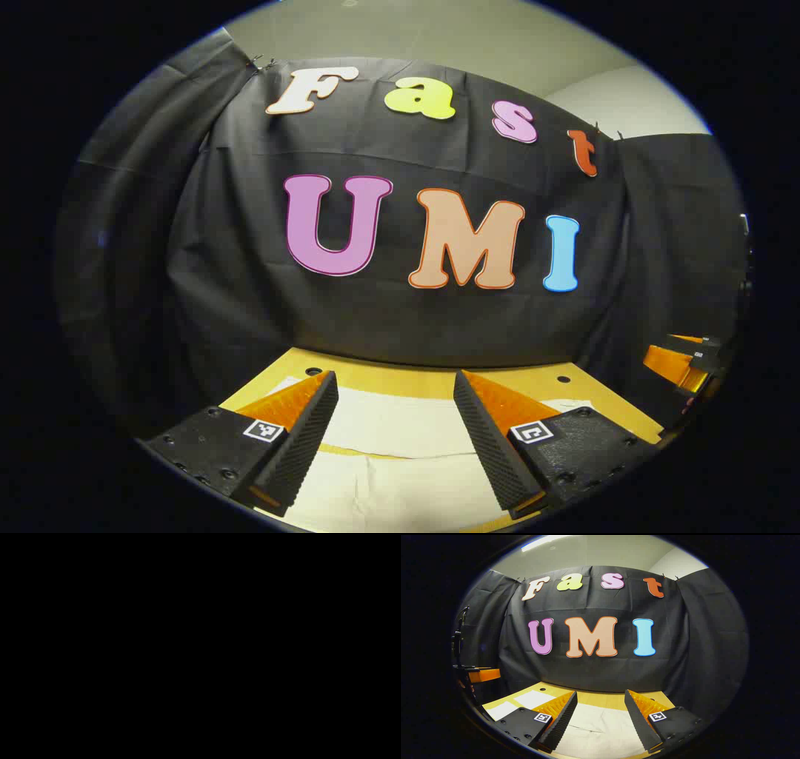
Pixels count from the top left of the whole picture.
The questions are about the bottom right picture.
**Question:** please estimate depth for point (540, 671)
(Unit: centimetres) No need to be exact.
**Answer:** 76 centimetres

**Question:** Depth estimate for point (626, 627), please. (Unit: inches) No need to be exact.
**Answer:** 26 inches

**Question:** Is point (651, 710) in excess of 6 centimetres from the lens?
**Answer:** yes

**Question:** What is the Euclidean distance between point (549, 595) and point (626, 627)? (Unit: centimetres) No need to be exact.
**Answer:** 78 centimetres

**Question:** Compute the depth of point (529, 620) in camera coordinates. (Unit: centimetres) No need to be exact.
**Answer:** 74 centimetres

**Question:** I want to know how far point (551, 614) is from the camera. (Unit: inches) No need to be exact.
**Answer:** 28 inches

